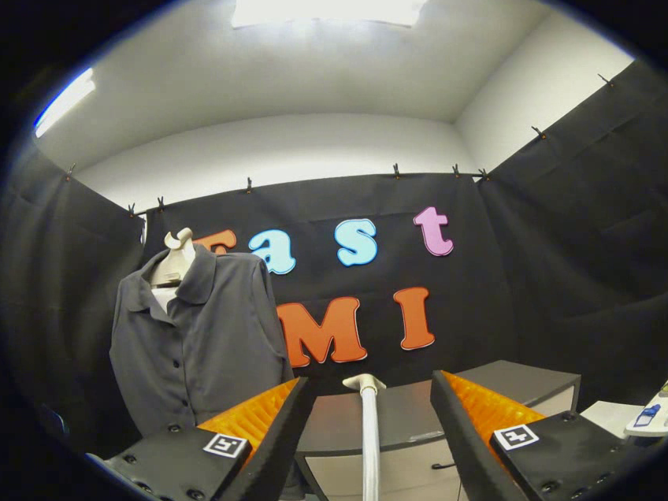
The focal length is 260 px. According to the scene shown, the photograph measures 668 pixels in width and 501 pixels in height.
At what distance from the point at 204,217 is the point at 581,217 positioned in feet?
6.183

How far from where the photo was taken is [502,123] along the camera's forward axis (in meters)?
1.651

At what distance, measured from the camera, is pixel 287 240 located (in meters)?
1.237

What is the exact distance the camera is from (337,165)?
202.3 centimetres

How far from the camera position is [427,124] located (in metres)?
2.362

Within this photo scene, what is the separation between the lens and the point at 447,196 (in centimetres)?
140.2

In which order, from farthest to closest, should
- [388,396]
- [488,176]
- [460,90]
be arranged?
[460,90], [488,176], [388,396]

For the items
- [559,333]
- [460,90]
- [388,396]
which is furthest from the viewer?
[460,90]

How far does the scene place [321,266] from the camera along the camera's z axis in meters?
1.206

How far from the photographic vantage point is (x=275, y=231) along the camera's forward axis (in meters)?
1.253

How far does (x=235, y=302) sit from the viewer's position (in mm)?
480

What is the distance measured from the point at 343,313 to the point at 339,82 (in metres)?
2.310

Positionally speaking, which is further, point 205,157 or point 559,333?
point 205,157

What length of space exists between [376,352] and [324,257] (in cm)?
56.4

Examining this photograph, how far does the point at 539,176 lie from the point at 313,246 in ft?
4.116

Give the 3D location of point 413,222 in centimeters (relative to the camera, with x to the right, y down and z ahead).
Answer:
(41.4, -17.6, 131.5)

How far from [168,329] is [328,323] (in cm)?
77.8

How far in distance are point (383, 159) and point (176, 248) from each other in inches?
76.31

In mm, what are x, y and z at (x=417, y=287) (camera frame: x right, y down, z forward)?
(398, 199, 1183)

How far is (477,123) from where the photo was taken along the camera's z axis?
6.537 ft

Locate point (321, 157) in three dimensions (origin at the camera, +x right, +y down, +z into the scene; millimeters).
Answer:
(-129, -891, 2045)

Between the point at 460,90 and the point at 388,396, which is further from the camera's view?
the point at 460,90

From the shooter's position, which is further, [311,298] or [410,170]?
[410,170]
